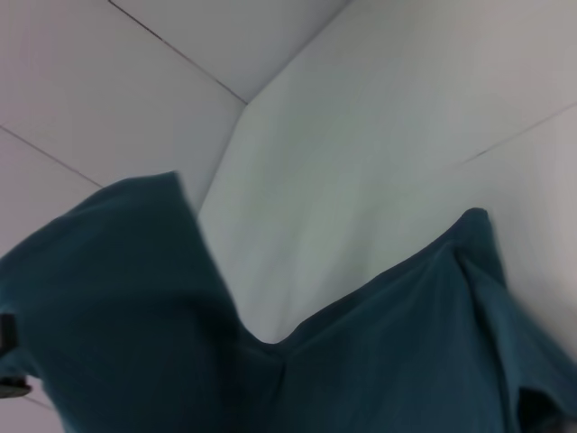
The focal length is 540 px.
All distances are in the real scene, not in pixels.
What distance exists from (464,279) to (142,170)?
82.8 centimetres

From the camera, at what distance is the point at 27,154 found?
3.158ft

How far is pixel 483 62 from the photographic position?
1.727 feet

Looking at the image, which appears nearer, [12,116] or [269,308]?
[269,308]

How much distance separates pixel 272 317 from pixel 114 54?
2.476ft

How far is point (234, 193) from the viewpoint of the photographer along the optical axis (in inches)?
38.91

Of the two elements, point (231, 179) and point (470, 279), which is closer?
point (470, 279)

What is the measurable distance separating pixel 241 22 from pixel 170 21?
0.487 feet

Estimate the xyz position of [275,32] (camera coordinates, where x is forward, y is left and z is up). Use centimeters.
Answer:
(111.5, 3.8, 37.9)

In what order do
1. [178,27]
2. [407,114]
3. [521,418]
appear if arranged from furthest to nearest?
1. [178,27]
2. [407,114]
3. [521,418]

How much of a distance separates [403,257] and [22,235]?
709mm

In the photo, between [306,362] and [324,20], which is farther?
[324,20]

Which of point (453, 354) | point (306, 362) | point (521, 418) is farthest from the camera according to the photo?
point (306, 362)

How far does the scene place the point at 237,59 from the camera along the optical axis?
118.7 centimetres

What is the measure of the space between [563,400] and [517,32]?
0.358m

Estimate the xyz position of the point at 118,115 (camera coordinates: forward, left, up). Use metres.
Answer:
(1.083, 0.346, 0.202)

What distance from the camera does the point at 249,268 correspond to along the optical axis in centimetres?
73.5

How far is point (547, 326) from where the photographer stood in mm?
311

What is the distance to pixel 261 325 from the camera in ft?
2.013

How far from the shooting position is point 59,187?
0.976 m

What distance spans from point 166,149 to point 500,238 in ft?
2.834

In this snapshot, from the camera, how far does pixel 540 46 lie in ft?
1.523

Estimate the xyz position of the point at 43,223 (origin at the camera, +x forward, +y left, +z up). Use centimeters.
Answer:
(94.1, 42.8, -0.8)
